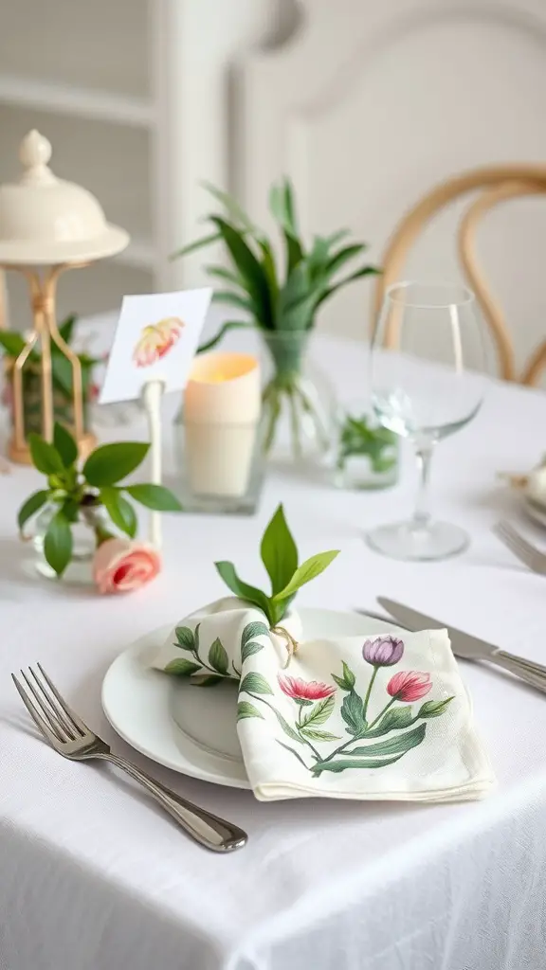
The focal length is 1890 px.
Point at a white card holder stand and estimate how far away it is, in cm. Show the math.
Position in the image: (155, 448)
Endpoints: (154, 380), (155, 547)
Apparent size = √((155 − 154)² + (547 − 380)²) = 167 px
Real size ≈ 12.7 cm
Distance = focal length × real size ÷ apparent size = 1890 × 12.7 ÷ 167 = 143.7 cm
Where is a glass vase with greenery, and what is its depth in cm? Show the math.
Position in the image: (282, 308)
Endpoints: (272, 188), (311, 455)
Apparent size = √((311 − 272)² + (455 − 188)²) = 270 px
Real size ≈ 22.8 cm
Distance = focal length × real size ÷ apparent size = 1890 × 22.8 ÷ 270 = 159.6 cm
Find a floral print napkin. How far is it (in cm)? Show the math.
Position in the image: (338, 709)
Endpoints: (163, 644), (490, 766)
Apparent size = √((490 − 163)² + (766 − 644)²) = 349 px
Real size ≈ 21.4 cm
Distance = focal length × real size ÷ apparent size = 1890 × 21.4 ÷ 349 = 115.9 cm
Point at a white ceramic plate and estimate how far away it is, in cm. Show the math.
Position in the image: (195, 711)
Endpoints: (119, 734), (393, 623)
Apparent size = √((393 − 119)² + (734 − 623)²) = 296 px
Real size ≈ 18.4 cm
Distance = focal length × real size ÷ apparent size = 1890 × 18.4 ÷ 296 = 117.5 cm
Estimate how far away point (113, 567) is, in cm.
134.1
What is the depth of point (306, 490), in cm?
156.4
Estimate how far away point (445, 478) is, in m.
1.59
